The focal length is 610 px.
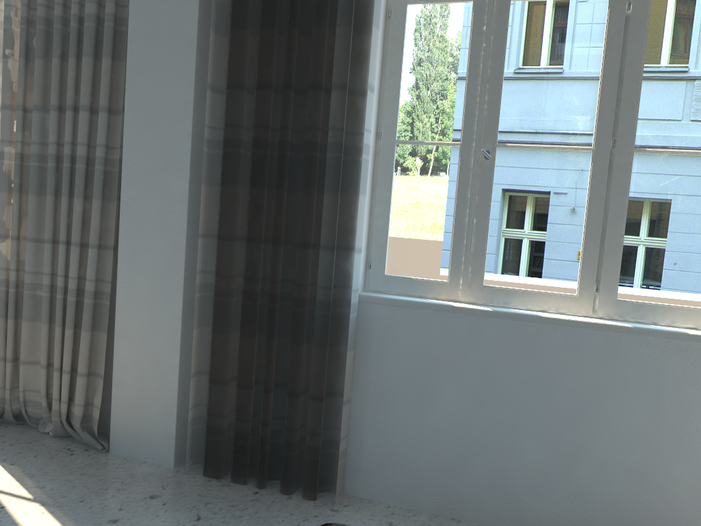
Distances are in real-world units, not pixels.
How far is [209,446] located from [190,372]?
37 cm

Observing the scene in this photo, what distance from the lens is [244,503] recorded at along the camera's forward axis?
260cm

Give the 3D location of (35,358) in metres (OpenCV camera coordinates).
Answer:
(-1.66, 0.46, 3.19)

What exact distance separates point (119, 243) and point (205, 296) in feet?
1.64

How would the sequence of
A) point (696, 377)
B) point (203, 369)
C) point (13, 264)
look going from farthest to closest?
point (13, 264), point (203, 369), point (696, 377)

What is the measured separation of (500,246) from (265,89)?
3.98 ft

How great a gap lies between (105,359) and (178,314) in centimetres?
60

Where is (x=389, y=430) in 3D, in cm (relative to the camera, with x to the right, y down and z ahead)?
(17, 71, 268)

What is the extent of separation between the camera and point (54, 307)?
314 centimetres

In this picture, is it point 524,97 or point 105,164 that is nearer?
point 524,97

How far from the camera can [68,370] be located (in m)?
3.05

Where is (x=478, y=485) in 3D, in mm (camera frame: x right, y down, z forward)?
(541, 909, 2572)

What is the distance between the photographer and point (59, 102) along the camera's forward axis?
3.04 meters

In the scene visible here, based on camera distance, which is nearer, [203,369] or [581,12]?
[581,12]

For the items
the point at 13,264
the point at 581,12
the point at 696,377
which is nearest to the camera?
the point at 696,377

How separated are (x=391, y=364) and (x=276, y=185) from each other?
3.04ft

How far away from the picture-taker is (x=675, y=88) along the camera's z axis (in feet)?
7.71

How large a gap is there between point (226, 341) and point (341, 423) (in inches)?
25.3

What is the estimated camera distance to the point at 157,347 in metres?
2.89

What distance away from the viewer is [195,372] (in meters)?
2.88

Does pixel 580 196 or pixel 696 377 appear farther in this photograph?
pixel 580 196

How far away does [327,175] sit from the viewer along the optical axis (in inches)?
101

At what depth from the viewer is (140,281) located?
290cm
